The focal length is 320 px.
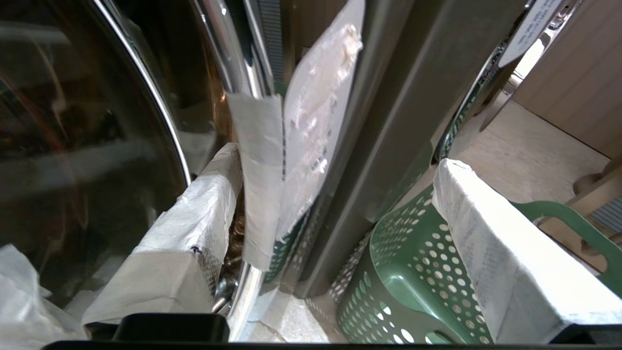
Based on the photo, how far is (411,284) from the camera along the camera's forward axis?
0.642 metres

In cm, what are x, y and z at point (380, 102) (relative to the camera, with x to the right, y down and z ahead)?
(4.9, -5.5, 22.8)

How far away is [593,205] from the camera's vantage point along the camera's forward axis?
28.45 inches

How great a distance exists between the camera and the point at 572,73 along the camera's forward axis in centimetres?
105.0

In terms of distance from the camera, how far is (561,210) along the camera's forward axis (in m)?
0.402

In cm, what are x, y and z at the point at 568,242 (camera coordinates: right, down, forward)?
(65.0, 16.1, 79.9)

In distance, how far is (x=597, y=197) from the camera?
2.326 ft

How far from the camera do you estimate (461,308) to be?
57.8 cm

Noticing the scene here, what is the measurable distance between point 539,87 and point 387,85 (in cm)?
121.7

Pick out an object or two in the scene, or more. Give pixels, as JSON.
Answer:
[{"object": "white tag", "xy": [311, 127]}]

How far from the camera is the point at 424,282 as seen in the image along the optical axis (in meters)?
0.620

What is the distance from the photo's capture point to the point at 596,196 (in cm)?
70.9
